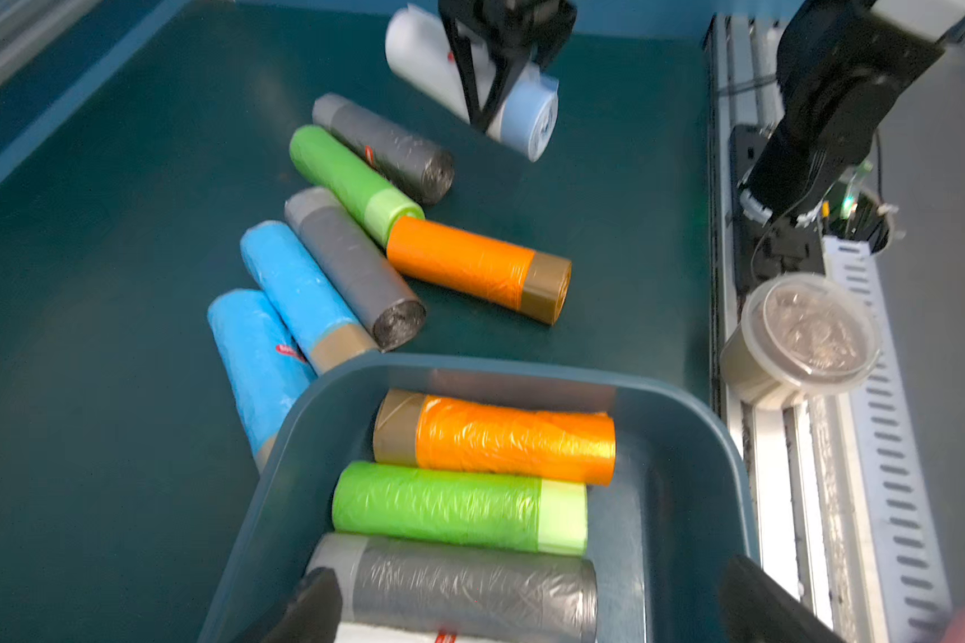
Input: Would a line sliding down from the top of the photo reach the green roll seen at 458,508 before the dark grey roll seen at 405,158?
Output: No.
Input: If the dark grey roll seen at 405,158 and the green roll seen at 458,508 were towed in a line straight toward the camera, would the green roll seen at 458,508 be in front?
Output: Yes.
